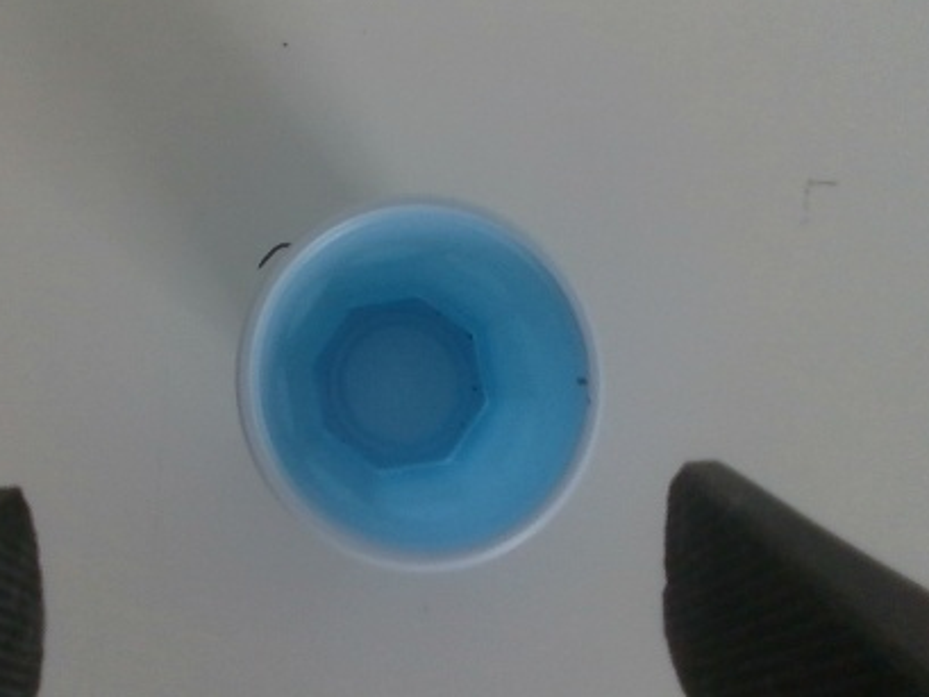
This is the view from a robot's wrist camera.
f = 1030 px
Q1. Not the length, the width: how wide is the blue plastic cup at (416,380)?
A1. approximately 70 mm

